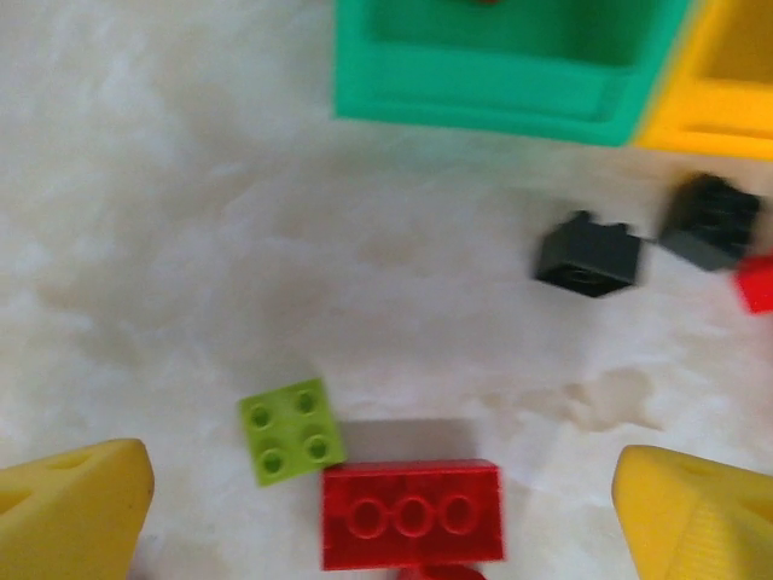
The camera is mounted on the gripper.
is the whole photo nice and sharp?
no, it's pretty soft, and the stuff toward the right side is especially blurry.
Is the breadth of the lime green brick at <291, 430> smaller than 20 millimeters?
no
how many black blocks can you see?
there are two black blocks.
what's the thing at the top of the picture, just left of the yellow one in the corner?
it's a green open bin, partly cut off by the top edge.
